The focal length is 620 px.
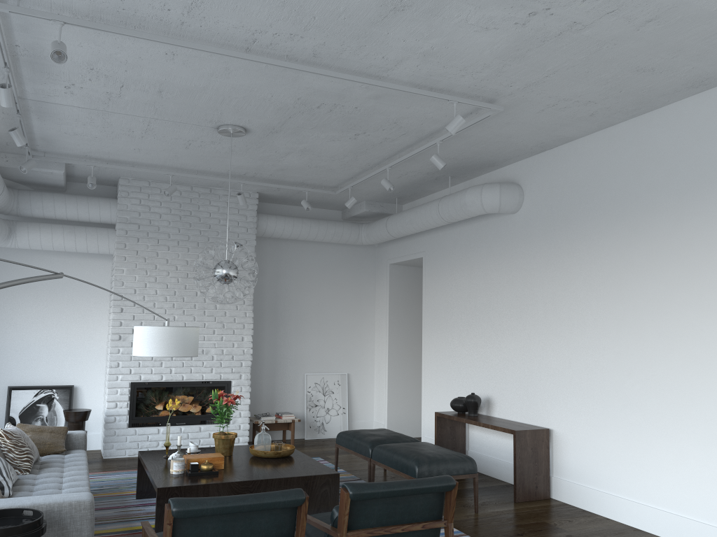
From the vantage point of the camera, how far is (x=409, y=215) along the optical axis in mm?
7451

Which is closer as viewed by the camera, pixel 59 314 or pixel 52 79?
pixel 52 79

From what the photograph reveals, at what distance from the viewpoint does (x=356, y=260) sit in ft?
29.8

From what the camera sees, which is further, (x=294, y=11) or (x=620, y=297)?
(x=620, y=297)

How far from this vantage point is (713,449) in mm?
4232

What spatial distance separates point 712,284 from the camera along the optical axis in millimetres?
4316

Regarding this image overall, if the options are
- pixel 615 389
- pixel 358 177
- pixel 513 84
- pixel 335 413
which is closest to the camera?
pixel 513 84

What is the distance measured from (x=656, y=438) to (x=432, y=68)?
3174 mm

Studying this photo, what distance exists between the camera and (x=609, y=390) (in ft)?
16.7

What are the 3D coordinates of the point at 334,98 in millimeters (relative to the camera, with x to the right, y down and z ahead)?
(-184, -1296, 4740)

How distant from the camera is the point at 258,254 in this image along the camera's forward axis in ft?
27.8

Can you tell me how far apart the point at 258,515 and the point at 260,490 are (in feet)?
5.01

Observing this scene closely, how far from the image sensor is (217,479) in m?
4.36

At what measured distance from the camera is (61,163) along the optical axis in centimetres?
660

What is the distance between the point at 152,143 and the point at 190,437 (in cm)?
347

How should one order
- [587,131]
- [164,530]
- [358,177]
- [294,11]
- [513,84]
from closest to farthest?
[164,530] → [294,11] → [513,84] → [587,131] → [358,177]

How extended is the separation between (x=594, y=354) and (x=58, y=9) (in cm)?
463

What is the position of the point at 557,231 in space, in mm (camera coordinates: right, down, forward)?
(1841, -341, 5758)

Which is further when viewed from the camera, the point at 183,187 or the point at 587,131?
the point at 183,187

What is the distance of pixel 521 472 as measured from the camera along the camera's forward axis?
5.46 meters

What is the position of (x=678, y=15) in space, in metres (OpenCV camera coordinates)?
(1.76, -1.40, 3.42)

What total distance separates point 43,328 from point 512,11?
6365 mm

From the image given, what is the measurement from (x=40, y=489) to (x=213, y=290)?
1890 millimetres
